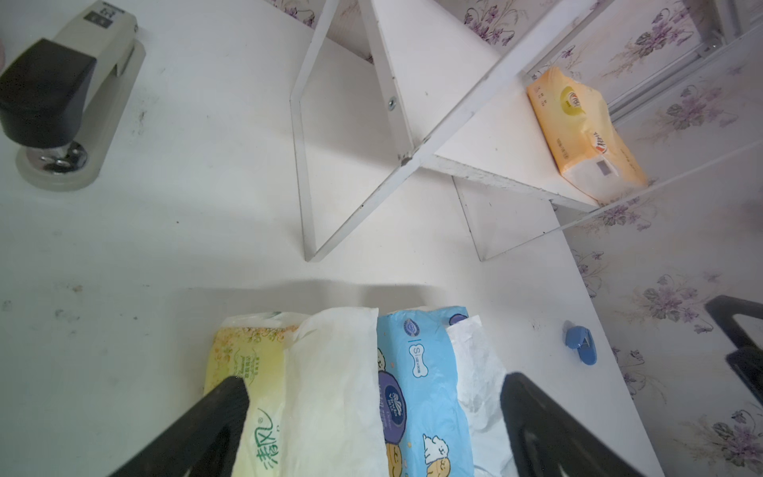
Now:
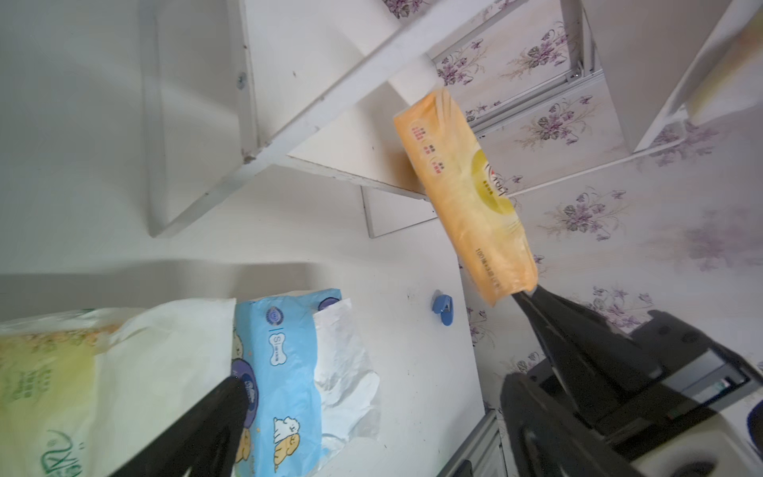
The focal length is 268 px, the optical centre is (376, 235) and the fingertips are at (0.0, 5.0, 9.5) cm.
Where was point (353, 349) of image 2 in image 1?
[492, 370]
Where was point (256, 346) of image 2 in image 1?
[398, 356]
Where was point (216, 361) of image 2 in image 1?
[366, 367]
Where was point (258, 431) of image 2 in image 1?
[409, 446]
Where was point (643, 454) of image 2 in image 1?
out of view
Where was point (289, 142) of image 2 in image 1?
[440, 138]
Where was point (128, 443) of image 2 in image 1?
[309, 433]
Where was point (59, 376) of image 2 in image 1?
[263, 364]
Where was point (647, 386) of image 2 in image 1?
out of view
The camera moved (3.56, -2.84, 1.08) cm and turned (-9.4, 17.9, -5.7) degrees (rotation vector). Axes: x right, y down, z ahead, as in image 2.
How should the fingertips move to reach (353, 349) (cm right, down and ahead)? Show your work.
In image 1: (492, 370)
Lens distortion: small
Without the rotation = (492, 370) rotated by (9.4, -17.9, 5.7) degrees = (388, 317)
Parallax in x = 388 - 353 = 35 px
Pixels from centre = 388 - 376 = 12 px
Depth = (focal length * move right - pixels from centre * move ahead) / parallax = (268 * 3.56 - 12 * 1.08) / 35 = (954.08 - 12.96) / 35 = 941.12 / 35 = 26.9 cm
Right of the camera ~ -2.3 cm
Down from the camera ~ 10.8 cm
Offset = (right, down, depth) - fingertips = (-2.3, 10.8, 26.9) - (0.0, 5.0, 9.5) = (-2.3, 5.8, 17.4) cm
Would the fingertips close on that exact spot? no
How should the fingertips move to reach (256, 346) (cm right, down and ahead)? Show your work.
In image 1: (398, 356)
Lens distortion: small
Without the rotation = (398, 356) rotated by (9.4, -17.9, 5.7) degrees = (304, 306)
Parallax in x = 304 - 256 = 48 px
Pixels from centre = 304 - 376 = -72 px
Depth = (focal length * move right - pixels from centre * move ahead) / parallax = (268 * 3.56 - (-72) * 1.08) / 48 = (954.08 - (-77.76)) / 48 = 1031.84 / 48 = 21.5 cm
Right of the camera ~ -9.6 cm
Down from the camera ~ 8.4 cm
Offset = (right, down, depth) - fingertips = (-9.6, 8.4, 21.5) - (0.0, 5.0, 9.5) = (-9.6, 3.4, 12.0) cm
Would the fingertips close on that exact spot? no
